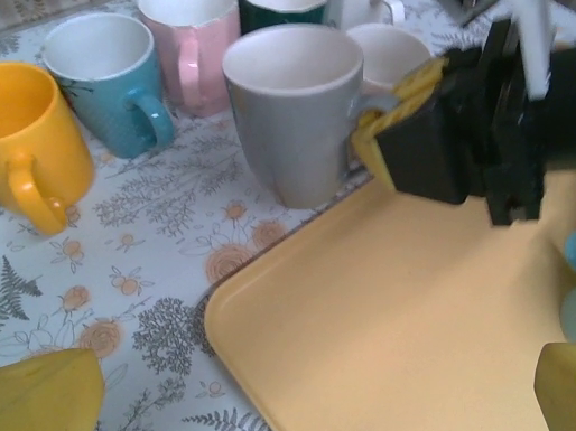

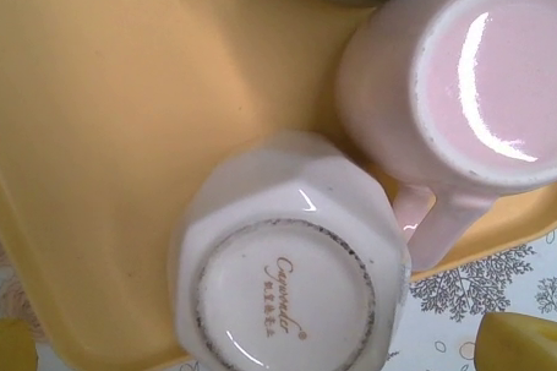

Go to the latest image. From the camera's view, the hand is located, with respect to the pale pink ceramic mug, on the left.
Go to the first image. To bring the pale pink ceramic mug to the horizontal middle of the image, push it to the right.
